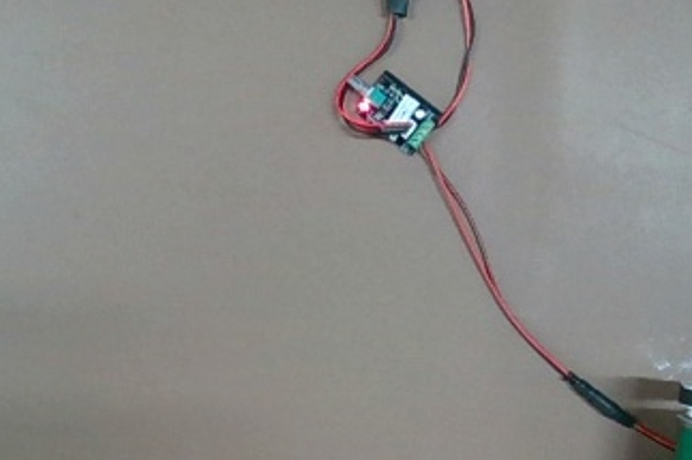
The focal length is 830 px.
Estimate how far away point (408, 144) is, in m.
0.555
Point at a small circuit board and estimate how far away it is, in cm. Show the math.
Pixel: (408, 116)
Edges: (367, 88), (427, 136)
Size in pixels = √((427 - 367)² + (136 - 88)²) = 77 px
Real size ≈ 5.1 cm
Distance from the camera = focal length · real size / size in pixels = 830 · 5.1 / 77 = 55.0 cm
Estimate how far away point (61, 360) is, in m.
0.582
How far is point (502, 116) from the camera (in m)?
0.563
